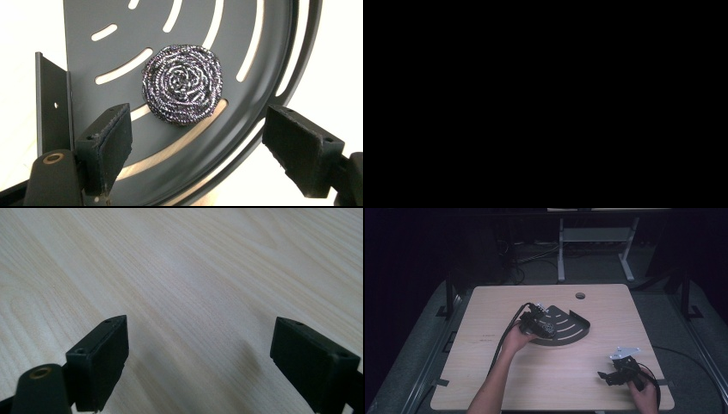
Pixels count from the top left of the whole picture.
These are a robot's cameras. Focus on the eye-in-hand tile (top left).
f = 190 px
To grasp the round steel-wool scourer at pixel [183, 85], the gripper must open about 2.1 inches.
